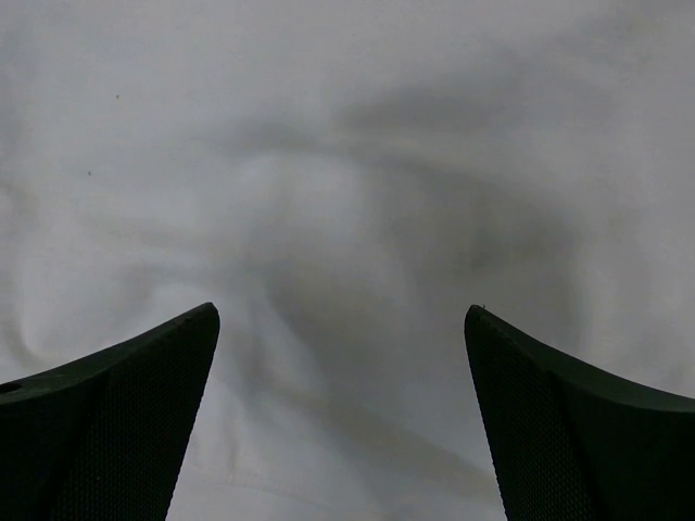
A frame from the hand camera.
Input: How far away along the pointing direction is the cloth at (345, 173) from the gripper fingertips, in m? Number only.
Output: 0.048
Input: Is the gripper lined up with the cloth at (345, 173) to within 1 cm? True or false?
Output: False.
